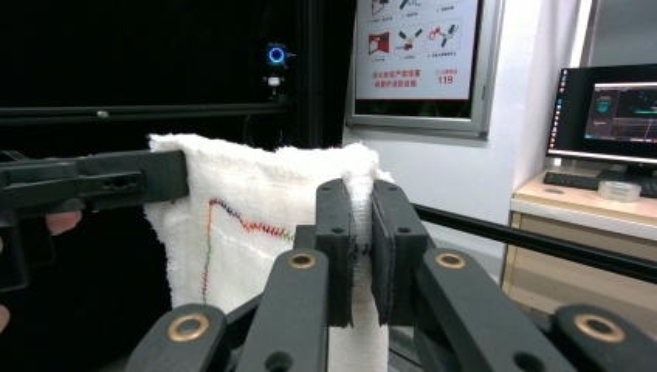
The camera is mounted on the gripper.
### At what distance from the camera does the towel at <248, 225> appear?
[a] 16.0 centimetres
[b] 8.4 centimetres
a

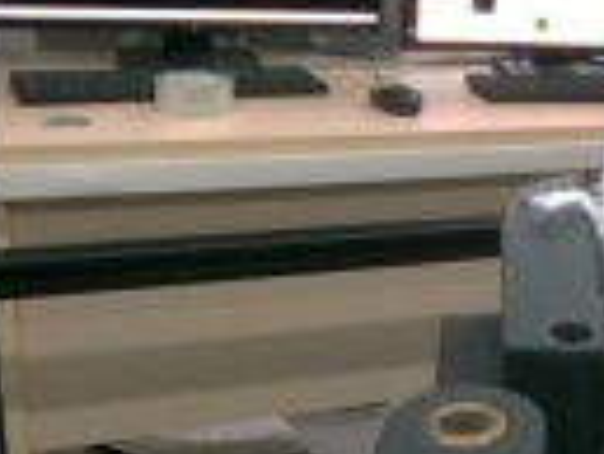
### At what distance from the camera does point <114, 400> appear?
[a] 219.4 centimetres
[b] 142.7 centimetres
b

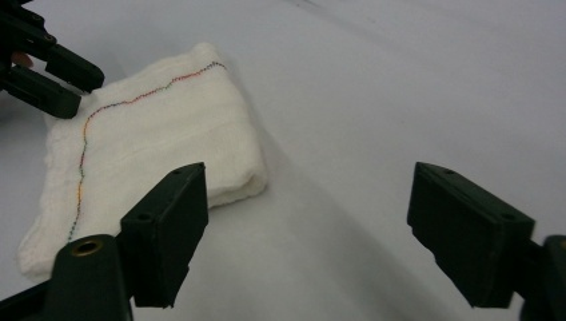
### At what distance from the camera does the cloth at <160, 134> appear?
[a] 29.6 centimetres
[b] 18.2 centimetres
b

